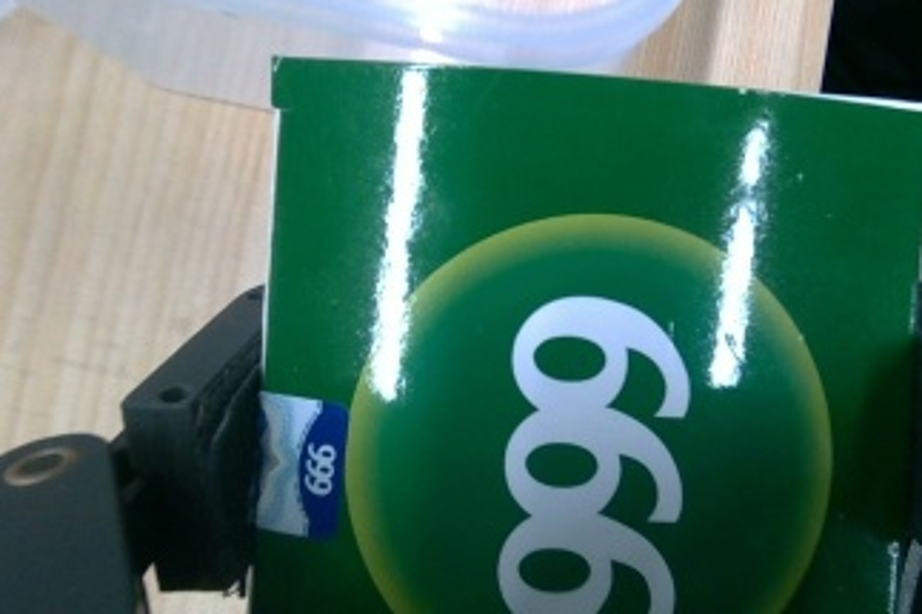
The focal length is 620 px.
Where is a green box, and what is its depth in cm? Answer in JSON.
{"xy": [589, 349], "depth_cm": 7.2}
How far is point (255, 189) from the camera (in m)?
0.212
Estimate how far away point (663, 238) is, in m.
0.072
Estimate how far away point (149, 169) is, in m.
0.213
